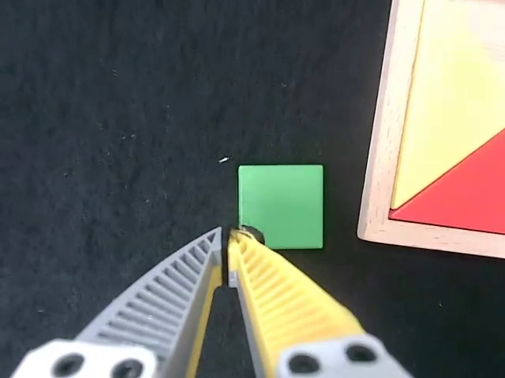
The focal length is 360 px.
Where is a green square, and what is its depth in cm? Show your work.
Pixel: (279, 196)
Edge pixels: (238, 206), (322, 206)
Size in the image = 322 - 238 = 84 px
Actual size ≈ 3.5 cm
Depth = focal length × actual size / size in the image = 360 × 3.5 / 84 = 15.0 cm
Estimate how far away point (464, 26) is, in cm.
15.3
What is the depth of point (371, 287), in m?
0.16
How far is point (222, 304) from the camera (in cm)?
16.0
